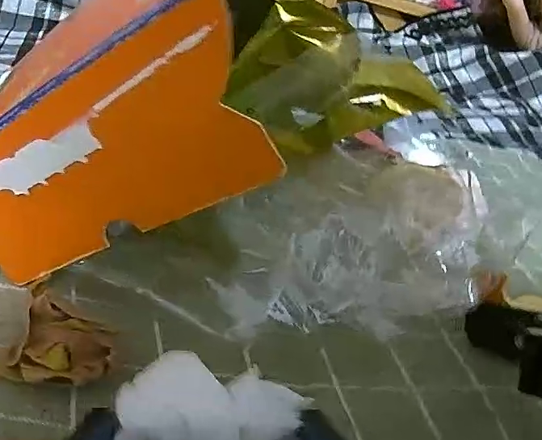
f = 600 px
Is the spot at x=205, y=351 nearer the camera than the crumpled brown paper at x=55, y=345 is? No
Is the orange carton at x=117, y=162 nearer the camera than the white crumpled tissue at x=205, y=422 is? No
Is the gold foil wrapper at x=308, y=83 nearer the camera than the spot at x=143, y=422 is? No
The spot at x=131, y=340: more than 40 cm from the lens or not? No
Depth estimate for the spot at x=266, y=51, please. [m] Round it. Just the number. 0.19
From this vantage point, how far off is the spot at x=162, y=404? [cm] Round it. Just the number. 14
